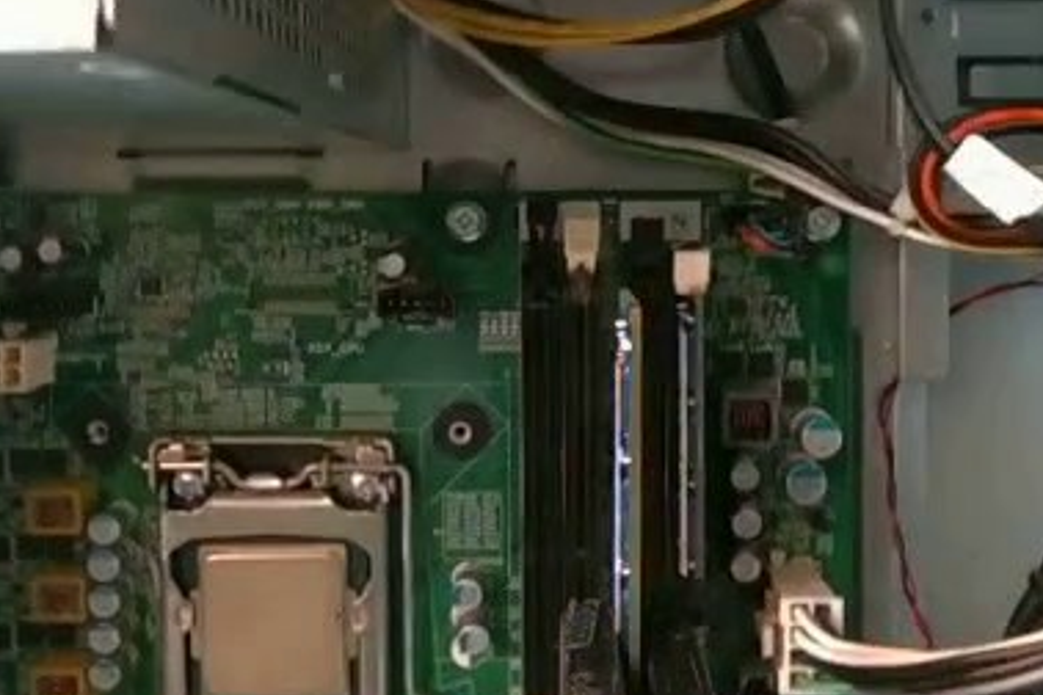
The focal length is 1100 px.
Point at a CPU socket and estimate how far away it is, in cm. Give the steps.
Position in the image: (274, 525)
Edges: (164, 599), (387, 599)
Apparent span = 387 − 164 = 223 px
True span ≈ 4.5 cm
Distance from the camera = focal length × true span ÷ apparent span = 1100 × 4.5 ÷ 223 = 22.2 cm
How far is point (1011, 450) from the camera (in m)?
0.24
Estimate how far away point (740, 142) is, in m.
0.22
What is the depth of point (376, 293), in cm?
22.4
